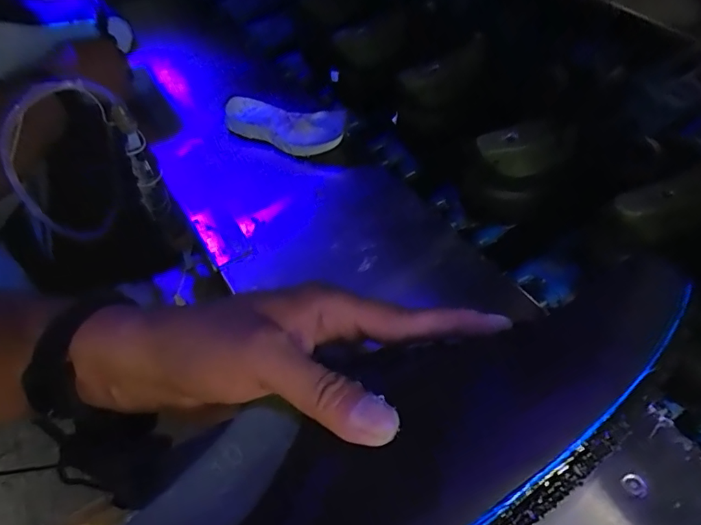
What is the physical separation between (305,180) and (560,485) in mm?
547

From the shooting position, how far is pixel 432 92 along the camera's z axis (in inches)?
23.59

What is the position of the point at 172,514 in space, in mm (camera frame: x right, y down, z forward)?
(-73, 104, 196)

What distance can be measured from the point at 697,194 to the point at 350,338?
14.27 inches

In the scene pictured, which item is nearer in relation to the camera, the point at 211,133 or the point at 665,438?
the point at 665,438

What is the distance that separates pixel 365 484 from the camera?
17.6 cm

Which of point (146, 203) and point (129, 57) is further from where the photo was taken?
point (129, 57)

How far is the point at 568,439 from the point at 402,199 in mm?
430

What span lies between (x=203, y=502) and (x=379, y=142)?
1.848 feet

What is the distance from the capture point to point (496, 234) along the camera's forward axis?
0.569 m

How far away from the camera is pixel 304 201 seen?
69.2cm

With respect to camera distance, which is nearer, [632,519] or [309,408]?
[309,408]

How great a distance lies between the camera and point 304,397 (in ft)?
0.641

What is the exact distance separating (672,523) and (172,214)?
0.516 metres

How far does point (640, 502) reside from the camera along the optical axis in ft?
1.180

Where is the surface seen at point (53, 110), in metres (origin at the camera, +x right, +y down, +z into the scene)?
(-0.386, -0.197, 0.621)

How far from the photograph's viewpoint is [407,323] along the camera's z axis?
230 millimetres

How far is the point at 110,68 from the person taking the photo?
717mm

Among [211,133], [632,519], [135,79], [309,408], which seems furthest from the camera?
[135,79]

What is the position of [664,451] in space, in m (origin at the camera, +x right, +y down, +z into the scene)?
(0.248, 0.150, 0.378)

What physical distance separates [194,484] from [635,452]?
0.346m

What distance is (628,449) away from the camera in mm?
379

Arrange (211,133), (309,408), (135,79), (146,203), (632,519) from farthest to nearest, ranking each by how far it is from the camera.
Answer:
(135,79), (211,133), (146,203), (632,519), (309,408)
